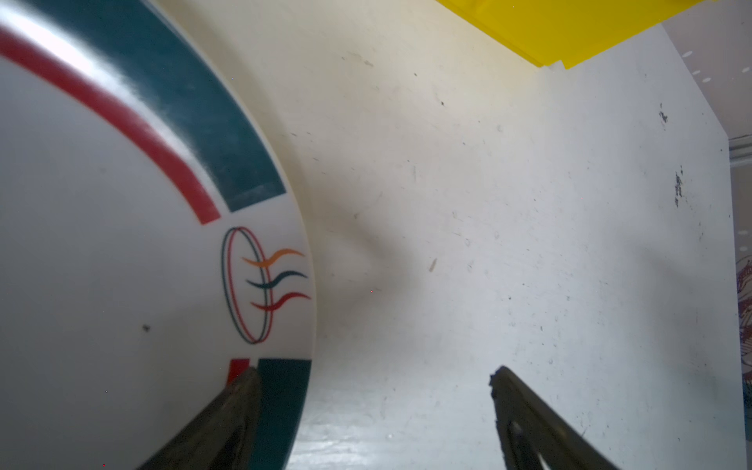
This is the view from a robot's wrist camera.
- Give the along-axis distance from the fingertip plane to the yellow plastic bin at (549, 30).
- Around 14.7cm.
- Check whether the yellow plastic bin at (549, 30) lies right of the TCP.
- Yes.
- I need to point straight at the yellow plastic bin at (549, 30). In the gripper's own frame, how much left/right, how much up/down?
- Right 11.8cm / up 11.9cm.
